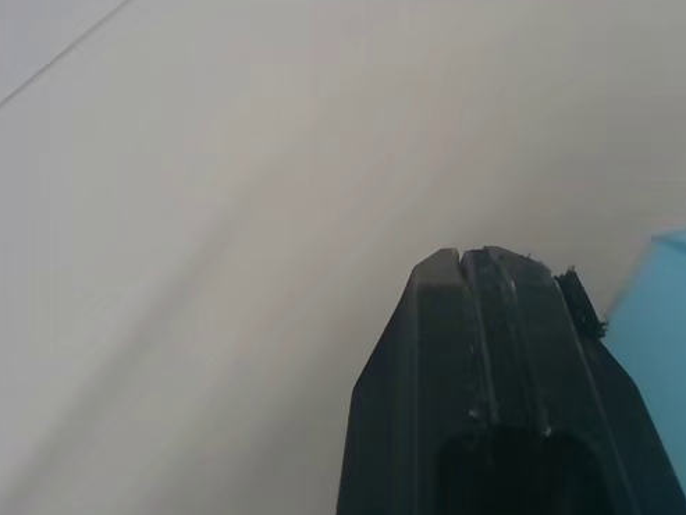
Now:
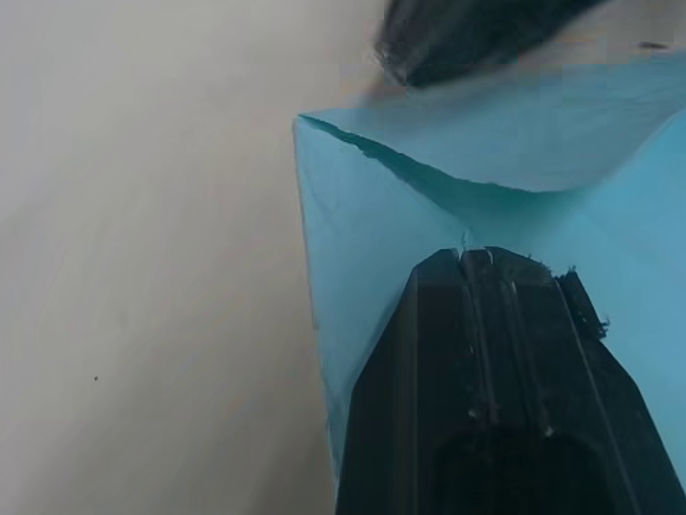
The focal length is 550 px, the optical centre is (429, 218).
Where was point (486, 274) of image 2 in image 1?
on the gripper
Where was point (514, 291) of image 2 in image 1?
on the gripper
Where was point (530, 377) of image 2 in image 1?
on the gripper
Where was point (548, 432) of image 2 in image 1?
on the gripper
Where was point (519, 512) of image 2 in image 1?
on the gripper
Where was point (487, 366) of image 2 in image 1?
on the gripper
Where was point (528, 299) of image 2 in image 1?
on the gripper
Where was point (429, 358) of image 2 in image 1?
on the gripper
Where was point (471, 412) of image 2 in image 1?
on the gripper
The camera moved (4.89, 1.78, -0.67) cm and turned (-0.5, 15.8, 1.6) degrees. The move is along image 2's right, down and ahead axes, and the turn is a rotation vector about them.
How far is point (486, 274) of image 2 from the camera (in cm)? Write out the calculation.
Match in image 1: it moves with the camera, so can't triangulate
Depth by eye ≈ 7.5 cm
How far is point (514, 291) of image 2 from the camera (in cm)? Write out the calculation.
Match in image 1: it moves with the camera, so can't triangulate
Depth by eye ≈ 7.2 cm
